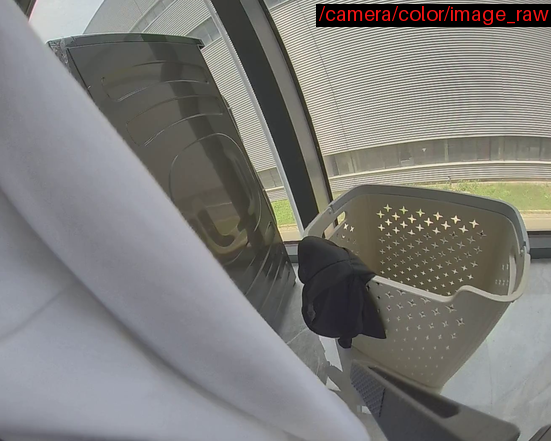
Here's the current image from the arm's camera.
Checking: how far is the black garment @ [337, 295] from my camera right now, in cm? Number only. 36.1
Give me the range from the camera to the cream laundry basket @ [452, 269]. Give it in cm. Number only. 44.6
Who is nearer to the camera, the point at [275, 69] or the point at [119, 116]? point at [119, 116]
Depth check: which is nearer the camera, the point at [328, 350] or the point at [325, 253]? point at [325, 253]
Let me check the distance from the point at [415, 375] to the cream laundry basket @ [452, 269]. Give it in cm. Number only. 25.8
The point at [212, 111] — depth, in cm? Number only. 49.5
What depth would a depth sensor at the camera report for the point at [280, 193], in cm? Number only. 72.9
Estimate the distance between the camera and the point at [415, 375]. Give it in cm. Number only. 36.5
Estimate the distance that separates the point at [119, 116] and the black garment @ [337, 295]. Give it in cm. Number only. 46.6
